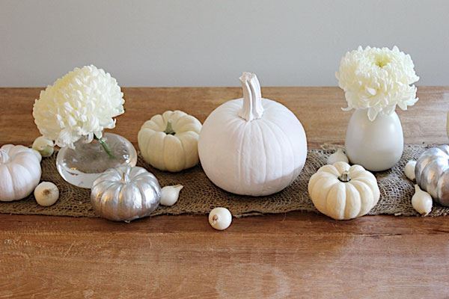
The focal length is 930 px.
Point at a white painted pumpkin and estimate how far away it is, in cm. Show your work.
Location: (252, 143)
Edges: (240, 77), (267, 193)
Apparent size = sqrt((267 - 240)**2 + (193 - 77)**2) = 119 px
True size ~ 14.8 cm
Depth = focal length * true size / apparent size = 930 * 14.8 / 119 = 115.7 cm
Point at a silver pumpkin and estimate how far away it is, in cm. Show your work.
Location: (125, 193)
Edges: (90, 197), (160, 189)
Apparent size = sqrt((160 - 90)**2 + (197 - 189)**2) = 70 px
True size ~ 8.5 cm
Depth = focal length * true size / apparent size = 930 * 8.5 / 70 = 112.9 cm
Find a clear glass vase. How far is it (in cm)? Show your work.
Location: (94, 158)
Edges: (57, 170), (133, 146)
Apparent size = sqrt((133 - 57)**2 + (170 - 146)**2) = 80 px
True size ~ 10.3 cm
Depth = focal length * true size / apparent size = 930 * 10.3 / 80 = 119.7 cm
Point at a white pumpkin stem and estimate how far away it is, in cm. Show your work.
Location: (251, 97)
Edges: (249, 72), (252, 119)
Apparent size = sqrt((252 - 249)**2 + (119 - 72)**2) = 47 px
True size ~ 5.8 cm
Depth = focal length * true size / apparent size = 930 * 5.8 / 47 = 114.8 cm
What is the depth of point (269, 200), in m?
1.166
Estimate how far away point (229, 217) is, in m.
1.122
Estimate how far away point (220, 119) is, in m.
1.153
